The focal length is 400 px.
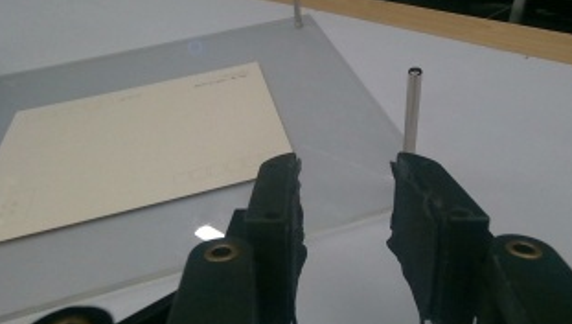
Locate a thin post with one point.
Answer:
(414, 109)

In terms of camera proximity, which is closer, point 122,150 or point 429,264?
point 429,264

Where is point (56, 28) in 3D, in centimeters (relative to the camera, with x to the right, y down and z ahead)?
(-23.8, -13.9, 42.8)

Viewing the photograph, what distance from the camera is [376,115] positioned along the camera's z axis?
265 millimetres

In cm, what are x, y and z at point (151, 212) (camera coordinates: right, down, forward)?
(-7.2, 2.7, 22.1)

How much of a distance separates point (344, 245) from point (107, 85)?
0.241m

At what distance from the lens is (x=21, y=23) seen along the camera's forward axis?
448 mm

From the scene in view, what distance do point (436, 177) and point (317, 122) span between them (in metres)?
0.182

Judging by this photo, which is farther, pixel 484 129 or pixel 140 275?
pixel 484 129

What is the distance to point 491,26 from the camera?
0.384 metres

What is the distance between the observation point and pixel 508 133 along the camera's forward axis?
0.238 m

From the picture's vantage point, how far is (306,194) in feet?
0.719

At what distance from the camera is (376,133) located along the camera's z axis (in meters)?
0.251

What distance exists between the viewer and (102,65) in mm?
355

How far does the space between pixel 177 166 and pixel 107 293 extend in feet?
0.277

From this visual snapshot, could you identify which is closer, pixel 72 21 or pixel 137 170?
pixel 137 170

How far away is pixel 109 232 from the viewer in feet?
0.701

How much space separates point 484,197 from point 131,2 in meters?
0.433
